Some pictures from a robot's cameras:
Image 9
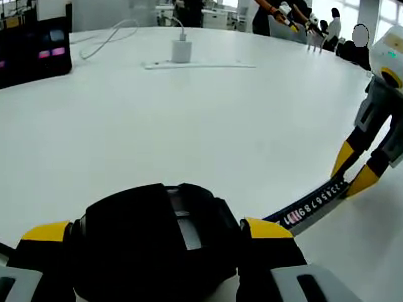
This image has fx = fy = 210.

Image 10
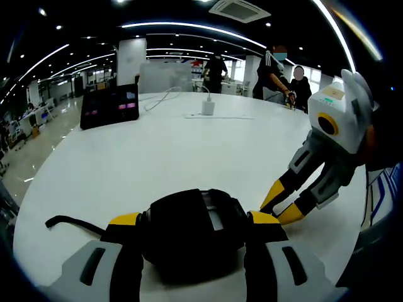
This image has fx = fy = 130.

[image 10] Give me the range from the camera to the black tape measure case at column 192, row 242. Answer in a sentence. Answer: Relative to the camera, the black tape measure case at column 192, row 242 sits at a depth of 0.064 m.
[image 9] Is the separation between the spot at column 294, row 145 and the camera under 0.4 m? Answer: Yep
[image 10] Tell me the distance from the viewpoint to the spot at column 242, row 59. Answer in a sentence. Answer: The camera sees the spot at column 242, row 59 at a depth of 4.821 m.
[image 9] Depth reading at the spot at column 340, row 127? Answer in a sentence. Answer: The depth of the spot at column 340, row 127 is 0.352 m.
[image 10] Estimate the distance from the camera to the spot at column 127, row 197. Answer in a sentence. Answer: The distance between the lens and the spot at column 127, row 197 is 0.166 m.
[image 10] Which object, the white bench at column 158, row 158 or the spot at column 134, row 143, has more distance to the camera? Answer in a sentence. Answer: For the white bench at column 158, row 158 versus the spot at column 134, row 143, the deeper object is the spot at column 134, row 143.
